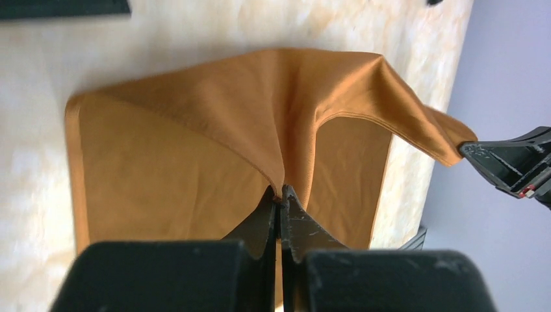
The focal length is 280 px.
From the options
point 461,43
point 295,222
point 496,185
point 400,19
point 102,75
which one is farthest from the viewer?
point 461,43

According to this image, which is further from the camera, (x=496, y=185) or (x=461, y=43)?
(x=461, y=43)

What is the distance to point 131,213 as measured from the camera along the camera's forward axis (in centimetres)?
22.4

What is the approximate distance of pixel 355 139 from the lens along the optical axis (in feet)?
1.429

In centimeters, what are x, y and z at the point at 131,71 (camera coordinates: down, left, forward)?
(-6.1, 10.6, 19.9)

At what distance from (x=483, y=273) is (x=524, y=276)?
0.281 feet

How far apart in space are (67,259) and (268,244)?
0.662 feet

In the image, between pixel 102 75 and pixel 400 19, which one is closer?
pixel 102 75

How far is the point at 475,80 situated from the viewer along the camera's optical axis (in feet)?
2.293

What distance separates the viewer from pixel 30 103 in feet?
0.545

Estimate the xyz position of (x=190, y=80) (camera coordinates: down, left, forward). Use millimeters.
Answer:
(-56, 66, 208)

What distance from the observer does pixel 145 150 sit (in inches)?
8.65

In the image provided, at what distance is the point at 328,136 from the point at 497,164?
0.230 metres

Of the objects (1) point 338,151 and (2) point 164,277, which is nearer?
(2) point 164,277

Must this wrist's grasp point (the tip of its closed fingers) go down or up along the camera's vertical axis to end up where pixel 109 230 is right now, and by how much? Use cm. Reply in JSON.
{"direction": "down", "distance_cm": 3.8}

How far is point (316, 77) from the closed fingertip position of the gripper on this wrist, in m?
0.130

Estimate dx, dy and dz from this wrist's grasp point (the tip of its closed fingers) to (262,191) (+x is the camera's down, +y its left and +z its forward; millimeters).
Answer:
(21, 20, 169)

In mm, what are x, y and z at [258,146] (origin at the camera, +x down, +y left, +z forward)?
(-6, 12, 165)

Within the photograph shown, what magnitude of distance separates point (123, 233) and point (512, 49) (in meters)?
0.843

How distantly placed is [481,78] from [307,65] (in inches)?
25.88

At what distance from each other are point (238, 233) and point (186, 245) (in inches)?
2.07

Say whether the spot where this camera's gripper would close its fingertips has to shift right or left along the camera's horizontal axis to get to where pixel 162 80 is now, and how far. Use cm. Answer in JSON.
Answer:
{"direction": "left", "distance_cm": 8.6}

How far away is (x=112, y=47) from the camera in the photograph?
0.187m

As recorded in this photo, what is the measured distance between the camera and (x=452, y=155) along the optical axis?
0.370m

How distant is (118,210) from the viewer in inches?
8.51

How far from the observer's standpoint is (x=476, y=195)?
730 millimetres

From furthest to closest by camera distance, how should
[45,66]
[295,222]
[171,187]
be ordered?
[171,187] → [45,66] → [295,222]
